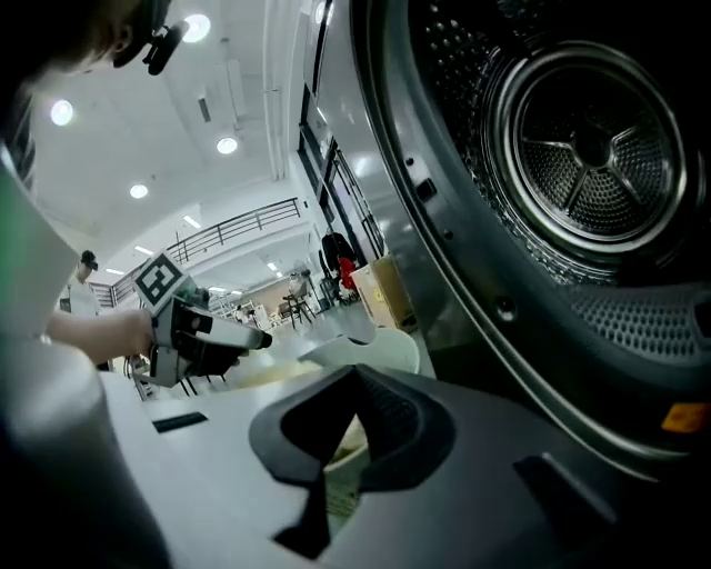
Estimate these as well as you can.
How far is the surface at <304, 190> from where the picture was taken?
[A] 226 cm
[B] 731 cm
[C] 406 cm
[C]
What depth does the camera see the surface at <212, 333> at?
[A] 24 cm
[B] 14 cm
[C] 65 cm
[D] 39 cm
[B]
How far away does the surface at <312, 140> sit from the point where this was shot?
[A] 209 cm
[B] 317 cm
[B]
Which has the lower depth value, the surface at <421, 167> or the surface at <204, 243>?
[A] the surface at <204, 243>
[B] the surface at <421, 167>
[B]
